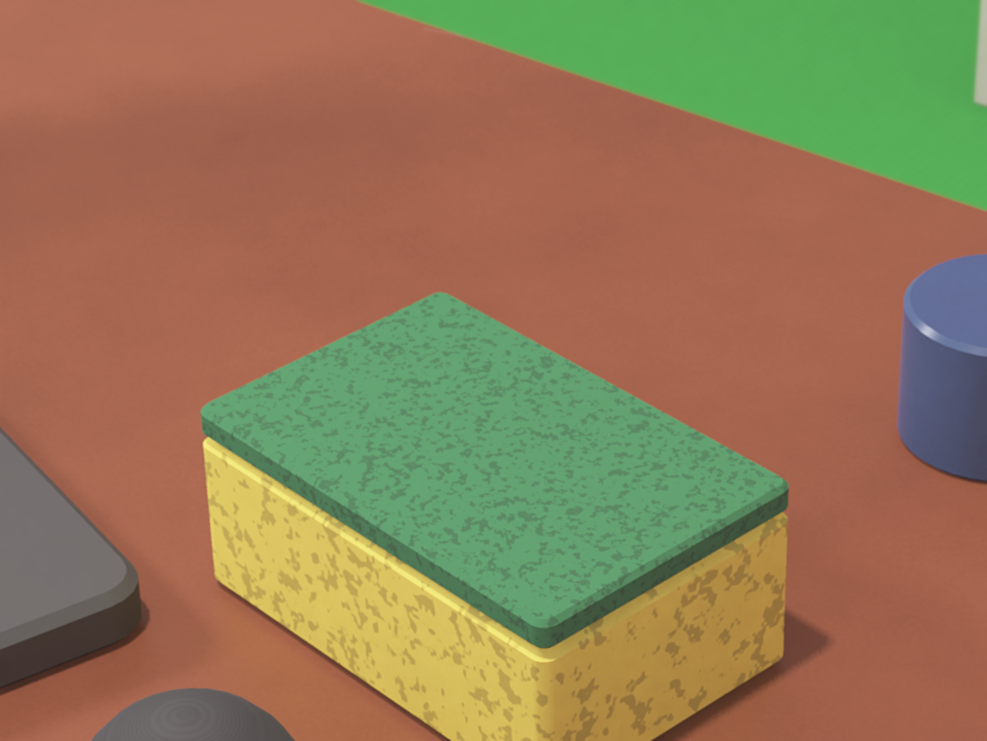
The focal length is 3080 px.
Query: Depth of the sponge at pixel (496, 532) from the viewer in centimeters?
Result: about 52.3 cm
Query: Tell me if point (398, 435) is beyond 20 cm from the camera.
Result: yes
Query: Report the depth value at point (579, 510). [centimeters]
Result: about 52.8 cm
Query: Find which of point (595, 739) and point (305, 293) lies farther from the camera.
Result: point (305, 293)
Query: How far from point (231, 446) is point (573, 666) in centimeters?
Result: about 8.2 cm
